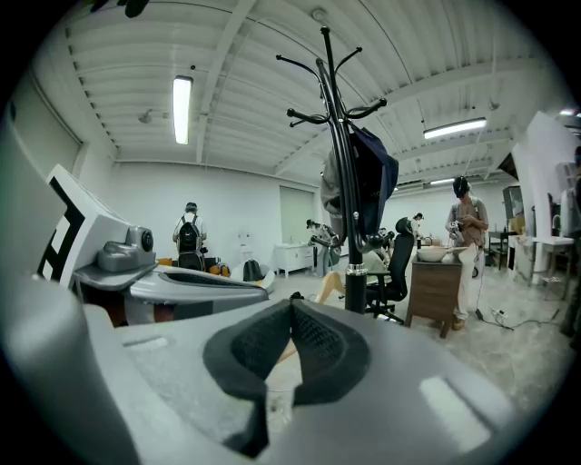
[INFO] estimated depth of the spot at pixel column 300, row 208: 4.29 m
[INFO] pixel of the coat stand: column 347, row 200
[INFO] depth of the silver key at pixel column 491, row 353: Not visible
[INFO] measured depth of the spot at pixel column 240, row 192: 3.23 m
